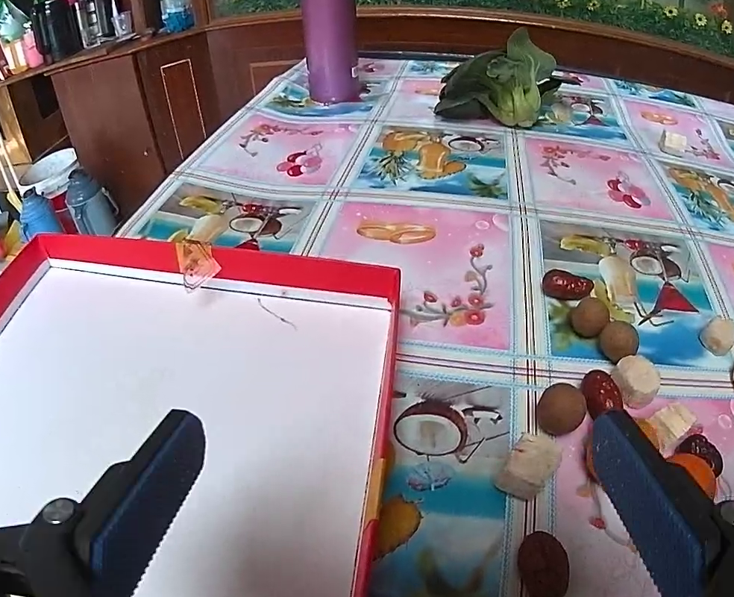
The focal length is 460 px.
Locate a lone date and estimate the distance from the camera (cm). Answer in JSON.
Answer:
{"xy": [543, 566], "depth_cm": 14.3}

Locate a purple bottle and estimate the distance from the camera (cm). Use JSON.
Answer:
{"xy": [330, 17], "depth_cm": 44.1}

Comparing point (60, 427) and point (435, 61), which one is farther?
point (435, 61)

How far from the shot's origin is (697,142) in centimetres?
43.3

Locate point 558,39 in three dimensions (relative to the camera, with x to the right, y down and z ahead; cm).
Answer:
(53.0, -73.0, 106.2)

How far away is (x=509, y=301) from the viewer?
0.263 m

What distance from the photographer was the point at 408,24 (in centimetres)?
112.6

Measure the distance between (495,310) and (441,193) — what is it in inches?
5.04

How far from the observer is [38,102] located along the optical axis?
1500 mm

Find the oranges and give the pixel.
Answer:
(696, 469)

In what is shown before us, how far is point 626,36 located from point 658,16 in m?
0.181

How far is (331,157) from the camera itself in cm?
40.4

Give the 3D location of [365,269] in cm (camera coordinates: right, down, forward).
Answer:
(-0.1, -1.6, 24.6)

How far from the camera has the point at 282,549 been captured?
0.529 ft

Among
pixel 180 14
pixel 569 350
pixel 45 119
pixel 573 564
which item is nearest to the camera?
pixel 573 564

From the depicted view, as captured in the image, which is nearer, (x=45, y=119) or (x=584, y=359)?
(x=584, y=359)

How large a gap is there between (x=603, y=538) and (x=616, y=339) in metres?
0.104

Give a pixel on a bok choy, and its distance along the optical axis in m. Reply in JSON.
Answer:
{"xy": [506, 80], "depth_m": 0.391}

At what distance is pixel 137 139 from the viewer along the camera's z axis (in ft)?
4.451

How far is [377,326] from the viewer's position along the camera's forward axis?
0.820ft

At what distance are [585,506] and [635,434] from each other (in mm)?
106

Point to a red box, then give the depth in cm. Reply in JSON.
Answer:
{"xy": [140, 390], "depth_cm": 21.3}
